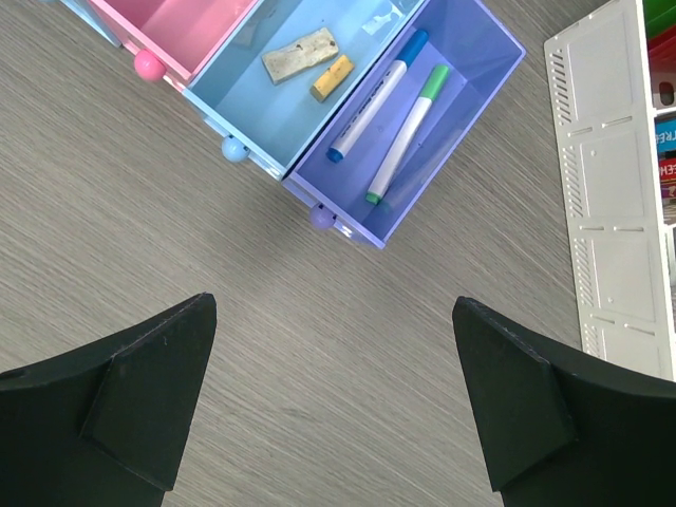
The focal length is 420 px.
Prompt: Should the end effector go left or right so it's aligned with the whitish eraser block @ (315, 48)?
1. right
2. left
Response: 2

Prompt: At what distance from the camera does the whitish eraser block @ (315, 48) appear?
1. 14 cm
2. 144 cm
3. 30 cm
4. 66 cm
Response: 3

